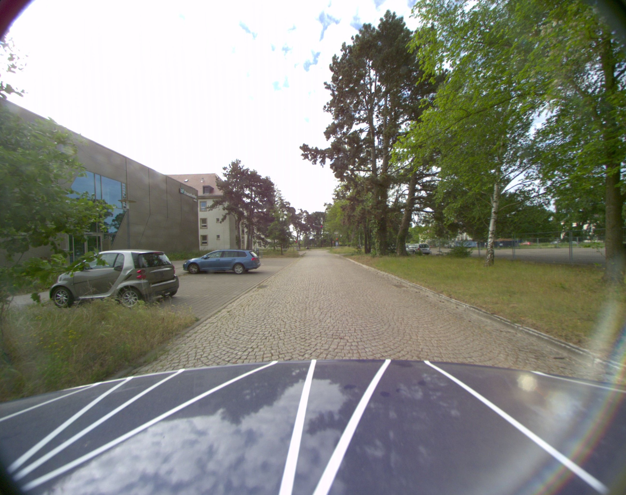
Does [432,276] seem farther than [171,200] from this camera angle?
No

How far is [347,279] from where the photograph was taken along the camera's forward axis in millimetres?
10912

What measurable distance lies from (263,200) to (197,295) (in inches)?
1507

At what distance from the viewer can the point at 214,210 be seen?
44727 mm

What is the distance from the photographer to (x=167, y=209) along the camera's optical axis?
26.0 metres

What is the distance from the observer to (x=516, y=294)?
16.8 feet

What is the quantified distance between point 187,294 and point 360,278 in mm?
7782

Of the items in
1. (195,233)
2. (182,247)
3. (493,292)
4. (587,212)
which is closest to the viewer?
(493,292)

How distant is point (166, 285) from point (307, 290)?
15.1ft

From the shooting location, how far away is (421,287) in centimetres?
782

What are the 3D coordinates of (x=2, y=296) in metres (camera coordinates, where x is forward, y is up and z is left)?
(3.02, -0.63, 4.28)

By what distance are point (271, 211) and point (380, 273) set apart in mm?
32222

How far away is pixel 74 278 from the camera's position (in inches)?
144

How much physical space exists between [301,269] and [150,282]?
10.5 m

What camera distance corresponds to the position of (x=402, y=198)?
1031 inches

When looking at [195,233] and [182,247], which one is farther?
[195,233]

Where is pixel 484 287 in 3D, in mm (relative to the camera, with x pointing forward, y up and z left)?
(6854, -1174, -5317)

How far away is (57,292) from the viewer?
594cm

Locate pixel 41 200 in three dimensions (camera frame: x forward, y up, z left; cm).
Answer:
(285, 64, 353)

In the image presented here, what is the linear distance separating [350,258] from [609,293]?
1965 centimetres

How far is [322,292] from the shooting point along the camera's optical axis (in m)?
7.88

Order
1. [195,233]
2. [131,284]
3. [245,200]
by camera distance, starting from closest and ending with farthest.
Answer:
[131,284], [195,233], [245,200]

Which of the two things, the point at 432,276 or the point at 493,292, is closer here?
the point at 493,292
